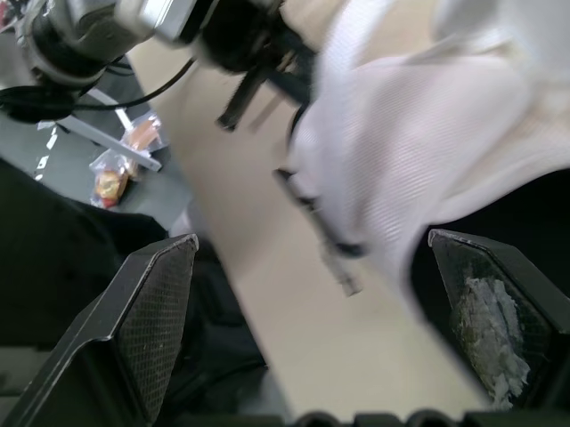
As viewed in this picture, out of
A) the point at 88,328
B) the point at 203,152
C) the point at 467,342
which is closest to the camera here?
the point at 88,328

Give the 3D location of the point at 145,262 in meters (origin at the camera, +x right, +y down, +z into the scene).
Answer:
(-0.031, 0.011, 0.077)

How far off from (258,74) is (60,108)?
0.22 meters

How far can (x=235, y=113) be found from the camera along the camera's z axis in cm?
23.5

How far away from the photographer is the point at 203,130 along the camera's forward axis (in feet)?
1.03

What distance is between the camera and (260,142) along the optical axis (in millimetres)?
269

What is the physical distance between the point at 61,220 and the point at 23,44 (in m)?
0.16

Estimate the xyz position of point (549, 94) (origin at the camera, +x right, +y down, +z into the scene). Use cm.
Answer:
(9.9, -4.5, 12.9)

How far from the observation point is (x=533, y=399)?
0.203 ft

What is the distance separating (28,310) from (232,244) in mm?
123

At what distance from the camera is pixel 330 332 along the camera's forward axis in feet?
0.63

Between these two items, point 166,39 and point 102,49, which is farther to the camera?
point 102,49

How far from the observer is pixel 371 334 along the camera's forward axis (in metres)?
0.18

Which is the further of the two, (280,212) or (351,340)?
(280,212)

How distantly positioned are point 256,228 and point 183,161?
0.384ft

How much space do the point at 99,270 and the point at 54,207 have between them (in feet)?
0.18

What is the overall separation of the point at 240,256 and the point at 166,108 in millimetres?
198

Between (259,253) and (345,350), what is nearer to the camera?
(345,350)

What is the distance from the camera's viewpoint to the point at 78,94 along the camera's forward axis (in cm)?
33.4

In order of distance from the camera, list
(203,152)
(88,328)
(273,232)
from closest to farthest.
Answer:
(88,328) < (273,232) < (203,152)

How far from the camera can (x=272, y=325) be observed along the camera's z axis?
0.21 meters

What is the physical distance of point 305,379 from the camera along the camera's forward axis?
0.19 metres

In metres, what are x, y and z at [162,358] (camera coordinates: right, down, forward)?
(-0.027, 0.032, 0.076)
